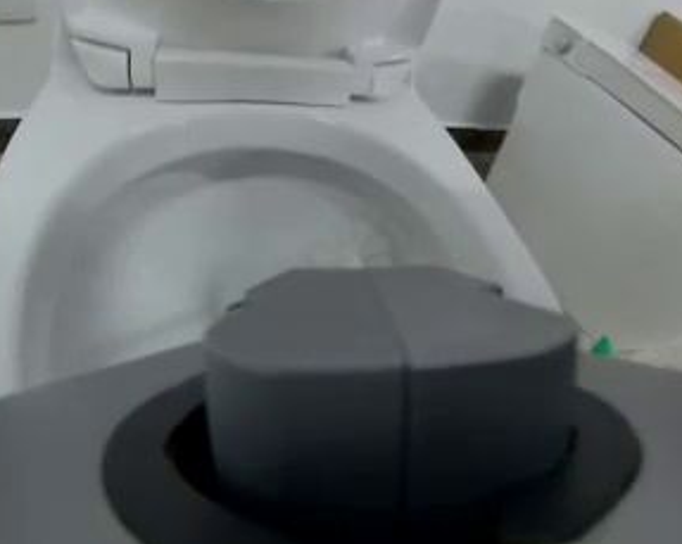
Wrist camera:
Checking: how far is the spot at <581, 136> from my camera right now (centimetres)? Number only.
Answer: 58.7
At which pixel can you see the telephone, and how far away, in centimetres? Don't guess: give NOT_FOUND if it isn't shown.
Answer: NOT_FOUND
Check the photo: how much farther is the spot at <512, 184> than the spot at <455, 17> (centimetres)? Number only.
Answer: 15.8
